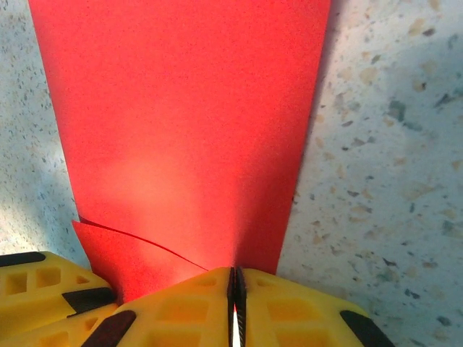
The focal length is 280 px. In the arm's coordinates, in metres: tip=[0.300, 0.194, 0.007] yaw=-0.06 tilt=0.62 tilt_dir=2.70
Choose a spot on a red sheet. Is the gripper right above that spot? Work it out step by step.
Red sheet: pixel (182, 97)
Spot straight below the gripper: (239, 279)
Offset right in the image ≈ -0.021 m
Offset up in the image ≈ 0.059 m
Image right, in the arm's axes = (cos(yaw), sin(yaw)) = (cos(-0.06), sin(-0.06)) = (0.998, -0.060)
Image up, in the arm's axes = (-sin(yaw), cos(yaw)) = (0.060, 0.998)
Move = offset right × image right + offset up × image up = -0.021 × (0.998, -0.060) + 0.059 × (0.060, 0.998) = (-0.017, 0.060) m
Target = tip + move = (0.300, 0.194) + (-0.017, 0.060) = (0.283, 0.254) m
Distance to move = √((-0.017)² + 0.060²) = 0.062 m
Lined up (within 0.02 m)? 0.062 ≥ 0.02, so no
